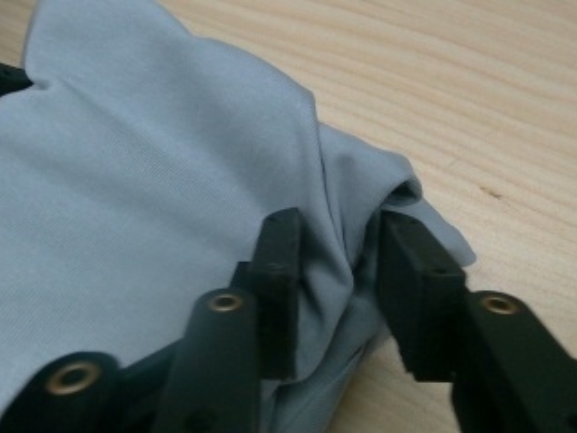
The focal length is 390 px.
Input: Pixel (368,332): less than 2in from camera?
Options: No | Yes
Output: No
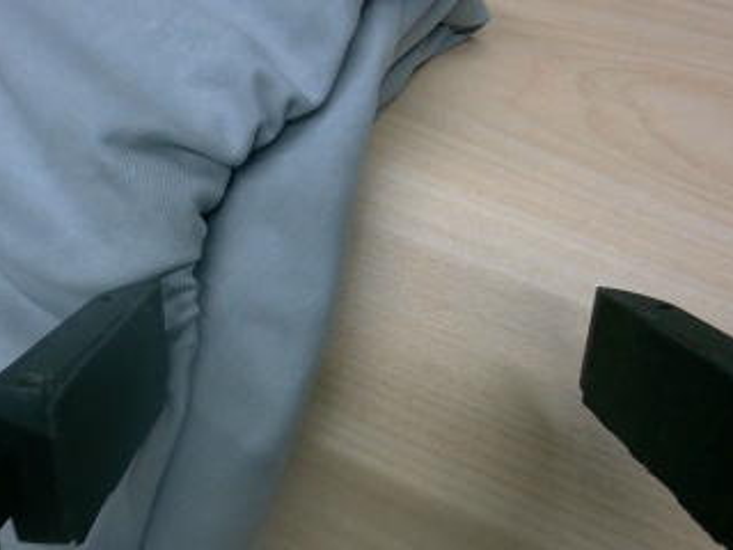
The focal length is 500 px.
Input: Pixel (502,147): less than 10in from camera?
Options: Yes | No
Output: Yes
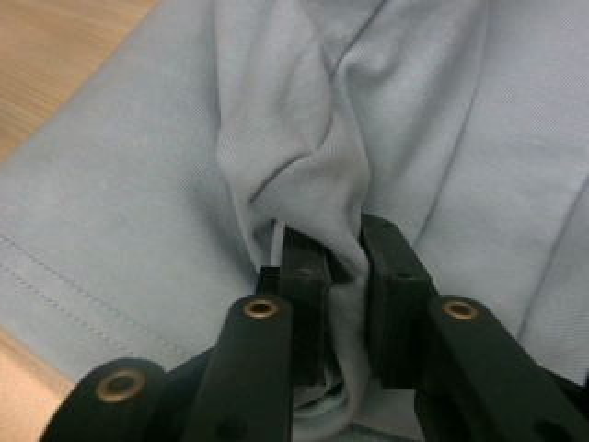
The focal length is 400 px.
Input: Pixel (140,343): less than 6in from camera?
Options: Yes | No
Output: Yes
